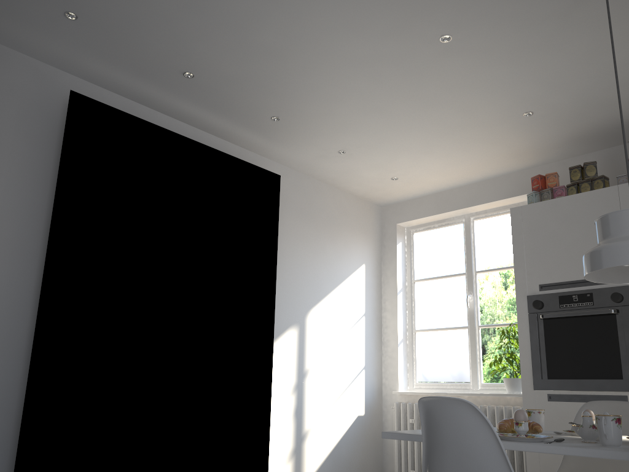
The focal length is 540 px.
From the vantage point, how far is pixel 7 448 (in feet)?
8.70

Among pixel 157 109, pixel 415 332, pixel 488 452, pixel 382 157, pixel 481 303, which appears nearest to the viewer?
pixel 488 452

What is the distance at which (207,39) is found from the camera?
283 cm

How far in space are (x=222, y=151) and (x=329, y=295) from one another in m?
1.48

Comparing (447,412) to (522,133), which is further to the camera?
(522,133)

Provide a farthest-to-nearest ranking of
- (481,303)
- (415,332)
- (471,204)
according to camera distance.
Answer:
(481,303), (415,332), (471,204)

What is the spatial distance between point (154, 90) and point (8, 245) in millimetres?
1246

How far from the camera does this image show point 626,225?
1923 mm

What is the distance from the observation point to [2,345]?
2.70m

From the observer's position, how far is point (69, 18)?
2696mm

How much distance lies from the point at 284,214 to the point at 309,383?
134cm

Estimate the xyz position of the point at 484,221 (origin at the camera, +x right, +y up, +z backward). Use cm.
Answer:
(383, 80, -1222)

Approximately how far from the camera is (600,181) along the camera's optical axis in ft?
11.5

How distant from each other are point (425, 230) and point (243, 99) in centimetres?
237

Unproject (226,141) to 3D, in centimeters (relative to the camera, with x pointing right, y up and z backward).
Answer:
(-64, 85, -398)

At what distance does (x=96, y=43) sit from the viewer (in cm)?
289

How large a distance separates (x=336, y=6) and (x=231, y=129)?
144cm

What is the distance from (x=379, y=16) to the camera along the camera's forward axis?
263 centimetres

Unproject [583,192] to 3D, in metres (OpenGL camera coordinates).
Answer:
(1.76, 0.43, -3.56)

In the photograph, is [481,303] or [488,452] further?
[481,303]

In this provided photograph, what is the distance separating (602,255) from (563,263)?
1.68 m

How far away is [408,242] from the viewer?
519 cm

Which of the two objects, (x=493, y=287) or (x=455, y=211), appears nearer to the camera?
(x=455, y=211)
